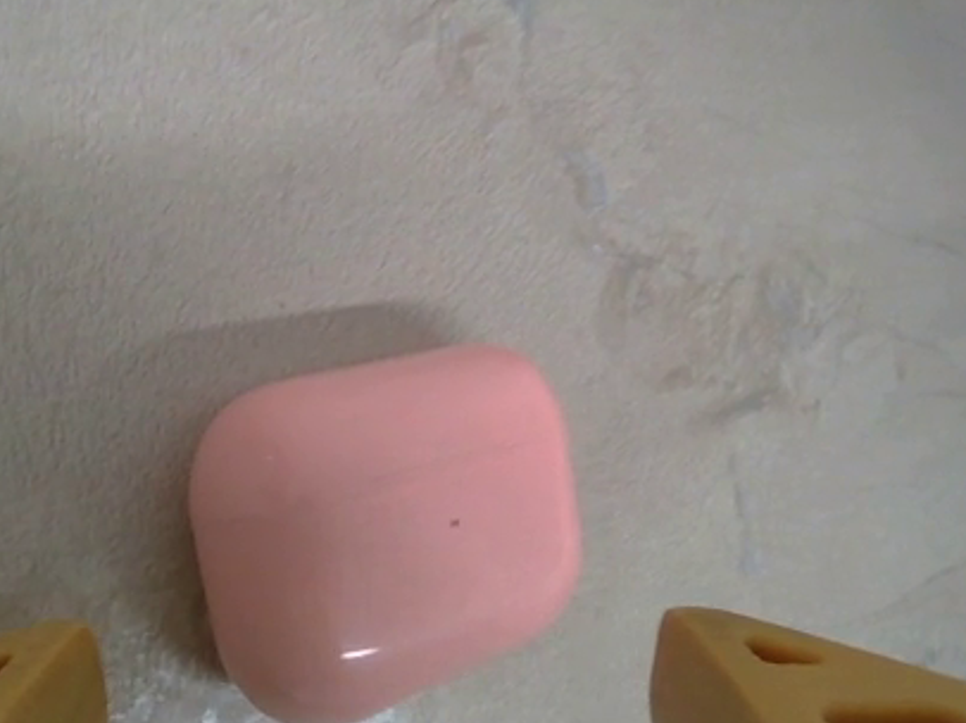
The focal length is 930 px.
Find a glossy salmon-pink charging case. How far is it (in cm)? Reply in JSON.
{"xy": [381, 507], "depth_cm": 11.7}
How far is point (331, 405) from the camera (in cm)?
12.0
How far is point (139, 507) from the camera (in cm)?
11.9
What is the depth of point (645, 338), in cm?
18.5
